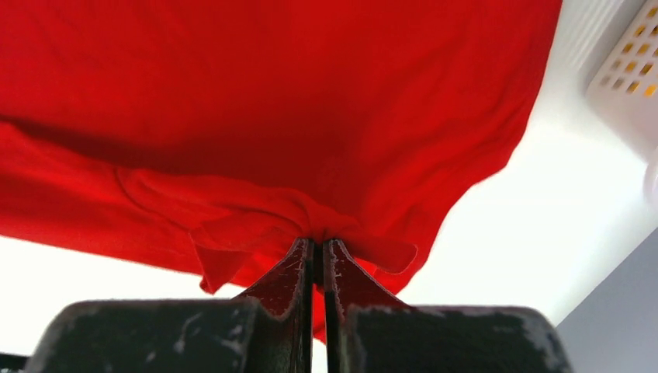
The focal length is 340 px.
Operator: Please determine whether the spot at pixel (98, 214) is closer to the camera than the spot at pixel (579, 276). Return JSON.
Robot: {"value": true}
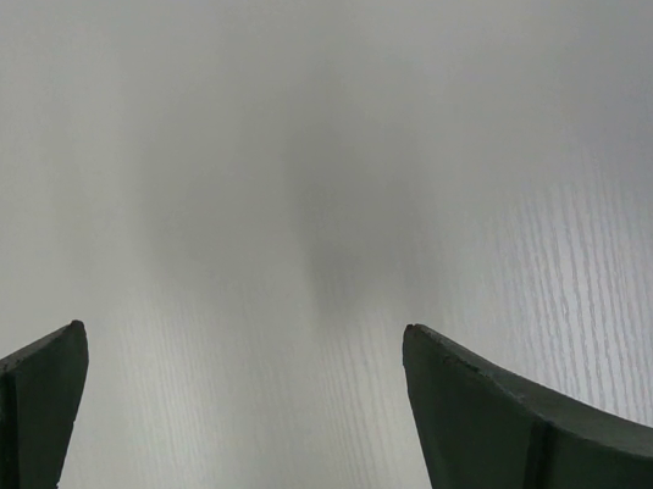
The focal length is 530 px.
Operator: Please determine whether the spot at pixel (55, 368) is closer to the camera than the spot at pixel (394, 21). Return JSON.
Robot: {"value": true}
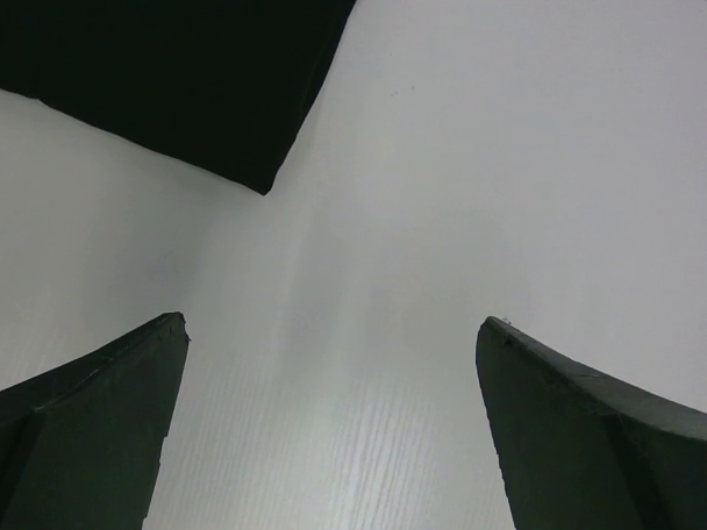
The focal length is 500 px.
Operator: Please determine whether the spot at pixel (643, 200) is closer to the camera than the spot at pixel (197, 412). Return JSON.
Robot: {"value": false}
